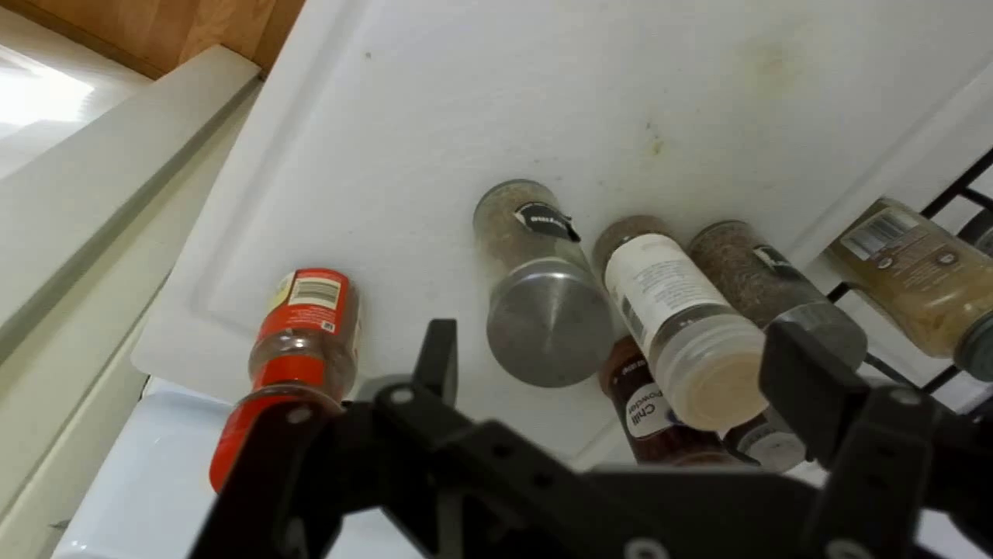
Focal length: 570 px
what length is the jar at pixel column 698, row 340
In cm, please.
10.8
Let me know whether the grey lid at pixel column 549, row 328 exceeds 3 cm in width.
yep
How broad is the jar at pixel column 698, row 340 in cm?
3.8
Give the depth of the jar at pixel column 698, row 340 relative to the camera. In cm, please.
20.7
